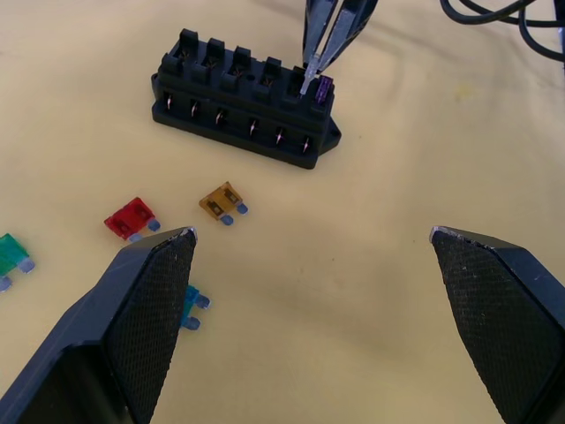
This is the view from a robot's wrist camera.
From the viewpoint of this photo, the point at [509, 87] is 27cm away.
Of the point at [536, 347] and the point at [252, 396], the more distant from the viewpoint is the point at [252, 396].
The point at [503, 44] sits 29cm from the camera.
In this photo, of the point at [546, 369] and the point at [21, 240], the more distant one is the point at [21, 240].
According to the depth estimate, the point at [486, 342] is 8cm from the camera.
